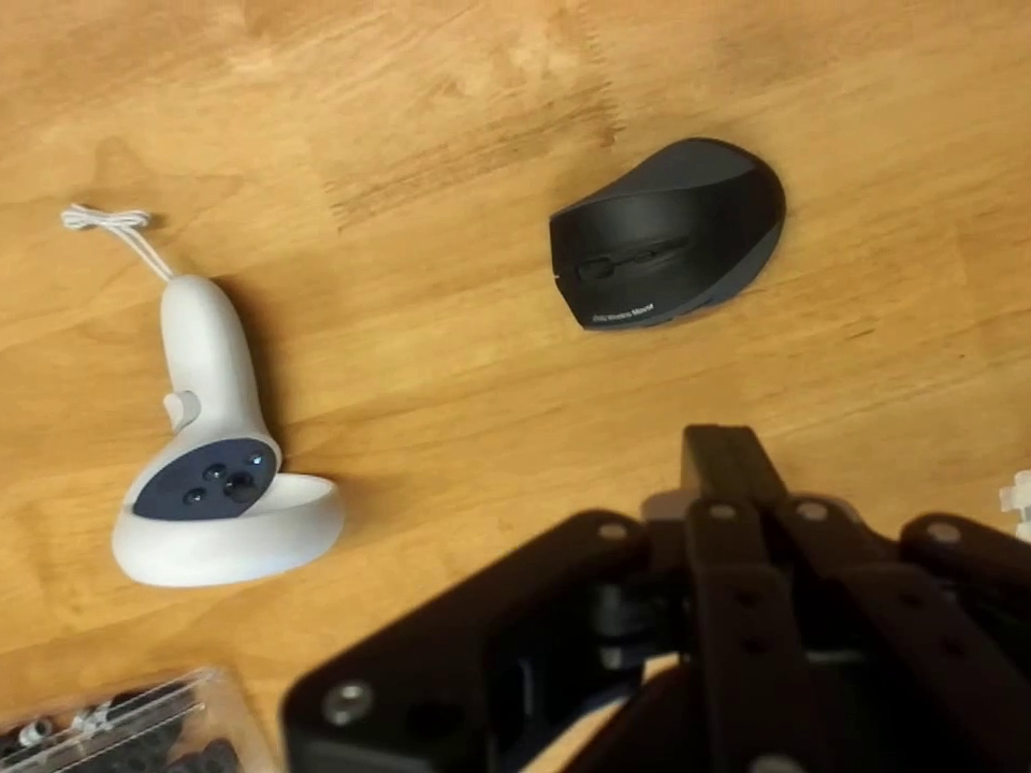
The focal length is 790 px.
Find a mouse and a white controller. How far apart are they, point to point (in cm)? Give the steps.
Mouse: pixel (670, 231), depth ≈ 31.9 cm
White controller: pixel (216, 344), depth ≈ 34.7 cm
Difference across the image ≈ 20.1 cm
Depth difference = 34.7 - 31.9 = 2.8 cm
Total distance = sqrt(difference across the image^2 + depth difference^2) = sqrt(20.1^2 + 2.8^2) = 20.3 cm
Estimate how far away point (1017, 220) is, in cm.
34.5
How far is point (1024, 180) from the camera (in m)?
0.339
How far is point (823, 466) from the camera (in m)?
0.383
